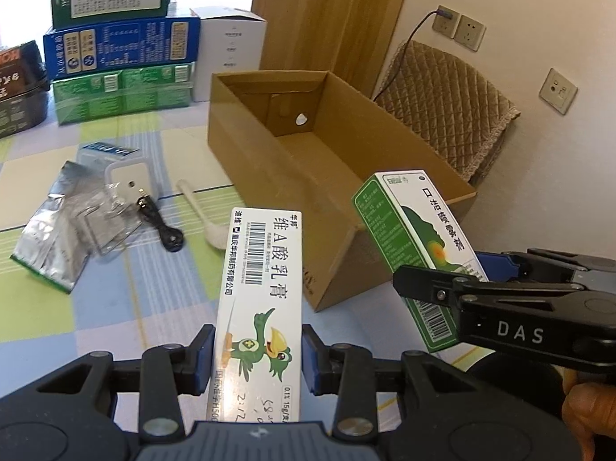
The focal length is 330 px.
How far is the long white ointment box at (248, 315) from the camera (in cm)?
14.0
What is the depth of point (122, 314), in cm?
30.8
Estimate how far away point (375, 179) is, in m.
0.195
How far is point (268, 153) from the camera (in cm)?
33.3
